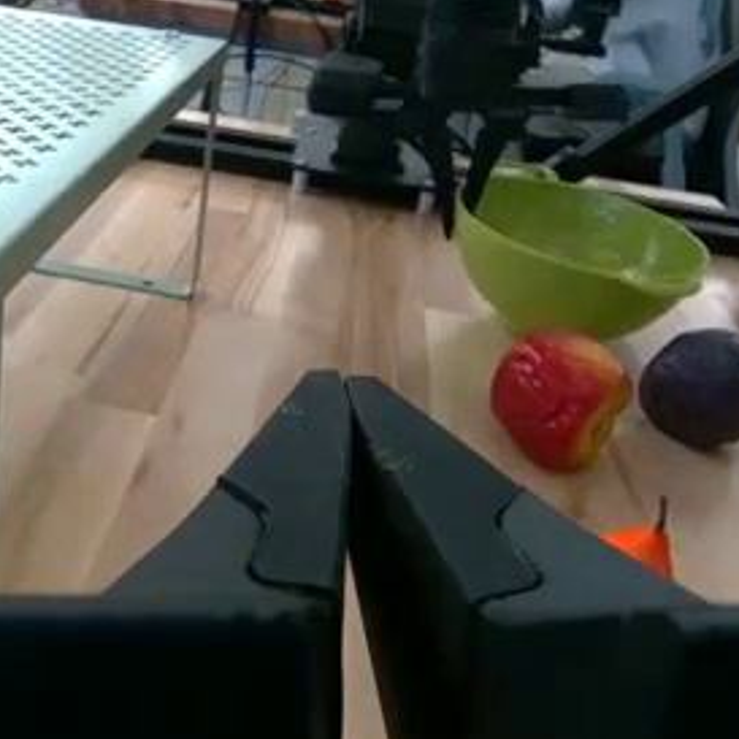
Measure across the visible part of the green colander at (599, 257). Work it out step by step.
Real span ≈ 14.4 cm
Edge pixels: (461, 249), (707, 264)
Span in the image = √((707 - 461)² + (264 - 249)²) = 246 px
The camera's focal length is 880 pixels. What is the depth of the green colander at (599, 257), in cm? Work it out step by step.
Distance = focal length × real span / span in the image = 880 × 14.4 / 246 = 51.5 cm
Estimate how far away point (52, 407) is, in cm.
40.7
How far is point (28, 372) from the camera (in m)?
0.433
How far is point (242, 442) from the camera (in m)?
0.402
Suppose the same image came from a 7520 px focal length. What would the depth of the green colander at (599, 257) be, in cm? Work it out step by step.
Distance = focal length × real span / span in the image = 7520 × 14.4 / 246 = 440.2 cm
